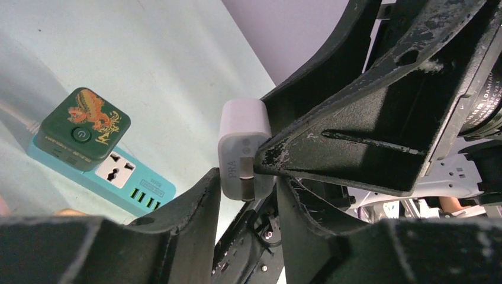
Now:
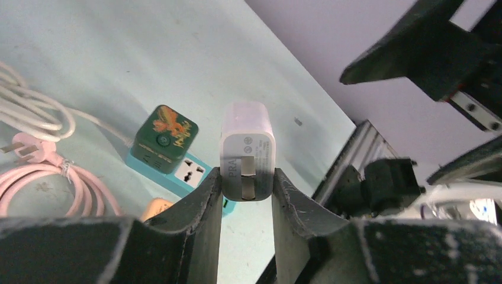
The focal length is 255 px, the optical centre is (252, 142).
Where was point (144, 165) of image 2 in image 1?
[53, 159]
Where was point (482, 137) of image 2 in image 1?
hidden
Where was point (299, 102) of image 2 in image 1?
[248, 95]
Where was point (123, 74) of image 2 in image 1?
[32, 33]
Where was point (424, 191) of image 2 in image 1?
[354, 199]
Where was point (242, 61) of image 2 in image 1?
[192, 41]
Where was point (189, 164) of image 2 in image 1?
[115, 159]
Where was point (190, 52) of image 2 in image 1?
[131, 20]
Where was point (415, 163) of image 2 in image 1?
hidden
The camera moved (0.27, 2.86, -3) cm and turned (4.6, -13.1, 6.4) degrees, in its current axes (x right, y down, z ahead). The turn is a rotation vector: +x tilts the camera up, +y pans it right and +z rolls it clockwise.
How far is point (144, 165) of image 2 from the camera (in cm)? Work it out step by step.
Match in image 1: (53, 159)
Lens distortion: small
Corrected for the turn = (53, 159) rotated by (-4.6, 13.1, -6.4) degrees = (136, 193)
Parallax in y = 193 - 165 = 28 px
Pixels from centre = 193 - 142 = 51 px
Depth = (focal length * move down - pixels from centre * move ahead) / parallax = (255 * 2.86 - 51 * (-3)) / 28 = (729.3 - (-153)) / 28 = 882.3 / 28 = 31.5 cm
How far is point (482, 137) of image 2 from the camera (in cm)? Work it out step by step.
Match in image 1: hidden, so can't triangulate
Estimated depth: about 59.0 cm
